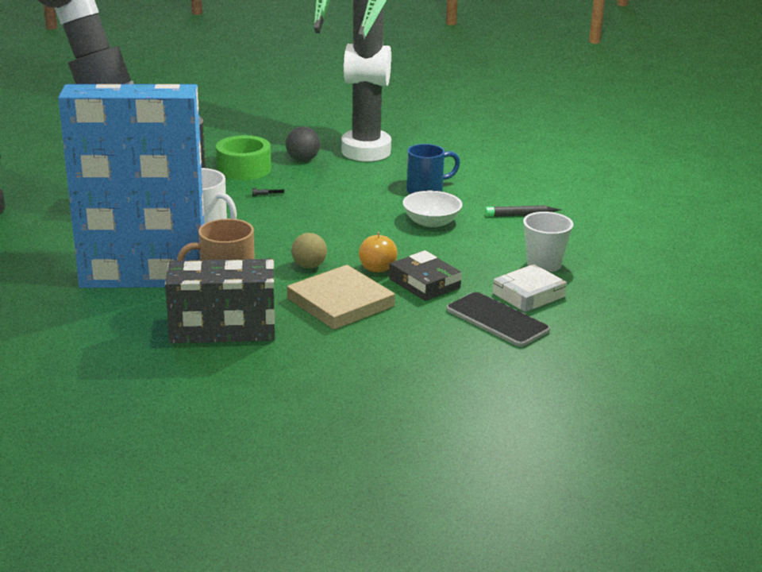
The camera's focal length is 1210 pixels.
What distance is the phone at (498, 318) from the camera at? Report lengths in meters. 1.79 metres
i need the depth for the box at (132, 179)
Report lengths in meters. 1.78 metres
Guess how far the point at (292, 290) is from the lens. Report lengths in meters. 1.83 metres
